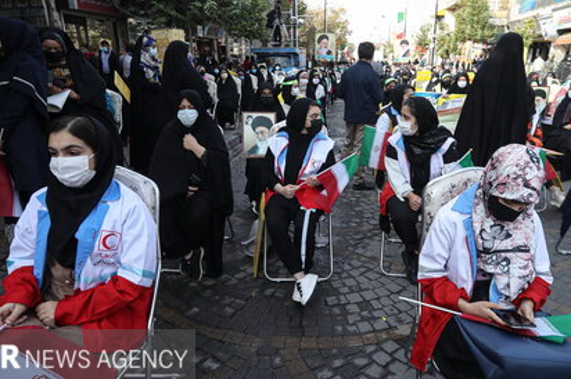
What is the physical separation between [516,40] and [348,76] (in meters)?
4.04

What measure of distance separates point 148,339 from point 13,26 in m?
3.15

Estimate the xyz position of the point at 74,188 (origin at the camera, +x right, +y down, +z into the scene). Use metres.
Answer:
(-1.10, 0.00, 2.16)

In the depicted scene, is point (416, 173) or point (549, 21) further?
point (549, 21)

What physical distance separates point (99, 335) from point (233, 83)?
30.5ft

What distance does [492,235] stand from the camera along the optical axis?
82.0 inches

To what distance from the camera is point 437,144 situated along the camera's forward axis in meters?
3.90

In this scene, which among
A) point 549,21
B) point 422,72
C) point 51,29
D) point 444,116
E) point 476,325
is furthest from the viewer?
point 549,21

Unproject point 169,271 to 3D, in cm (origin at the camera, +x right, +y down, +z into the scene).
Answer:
(-121, 88, 425)

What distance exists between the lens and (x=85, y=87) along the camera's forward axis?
4277 millimetres

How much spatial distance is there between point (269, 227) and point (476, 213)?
81.8 inches

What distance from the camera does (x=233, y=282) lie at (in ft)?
13.3

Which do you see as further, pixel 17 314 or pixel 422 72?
pixel 422 72

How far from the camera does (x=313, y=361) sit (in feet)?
9.56

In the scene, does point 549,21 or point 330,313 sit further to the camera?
point 549,21

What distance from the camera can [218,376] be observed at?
2805mm

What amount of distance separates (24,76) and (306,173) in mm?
2664

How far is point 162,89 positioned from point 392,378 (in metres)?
4.46

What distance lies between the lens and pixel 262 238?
4264 millimetres

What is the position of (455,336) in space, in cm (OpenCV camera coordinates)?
(89, 77, 196)

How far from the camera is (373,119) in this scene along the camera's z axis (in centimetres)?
769

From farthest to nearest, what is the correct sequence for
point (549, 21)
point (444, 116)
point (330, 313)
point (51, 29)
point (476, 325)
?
point (549, 21)
point (444, 116)
point (51, 29)
point (330, 313)
point (476, 325)

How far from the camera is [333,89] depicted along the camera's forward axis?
19.3m
